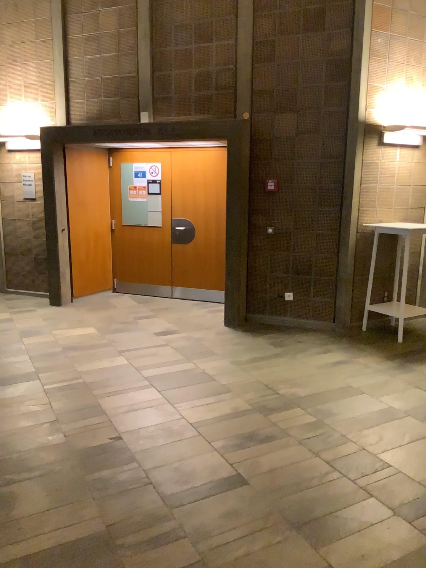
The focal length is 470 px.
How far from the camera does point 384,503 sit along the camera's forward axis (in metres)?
2.32

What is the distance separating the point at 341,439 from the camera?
2.92 metres

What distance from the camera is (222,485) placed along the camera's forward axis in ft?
7.99

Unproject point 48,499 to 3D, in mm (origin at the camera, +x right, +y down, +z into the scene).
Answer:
(-803, 1089, 2316)

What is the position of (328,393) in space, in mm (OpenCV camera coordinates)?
(889, 879, 3600)

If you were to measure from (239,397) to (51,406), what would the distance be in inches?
53.2

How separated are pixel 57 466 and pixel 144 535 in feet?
2.44

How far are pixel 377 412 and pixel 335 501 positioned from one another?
1106 mm

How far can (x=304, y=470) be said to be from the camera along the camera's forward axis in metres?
2.59

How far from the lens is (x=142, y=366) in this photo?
4078 millimetres

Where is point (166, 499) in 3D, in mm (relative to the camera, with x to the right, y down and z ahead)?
(-225, 1093, 2324)

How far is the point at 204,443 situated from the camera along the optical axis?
112 inches

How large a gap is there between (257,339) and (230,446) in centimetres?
211

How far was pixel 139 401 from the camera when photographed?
11.1 ft

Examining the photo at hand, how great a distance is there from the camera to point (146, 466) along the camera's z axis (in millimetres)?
2600

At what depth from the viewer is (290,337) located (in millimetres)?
4949
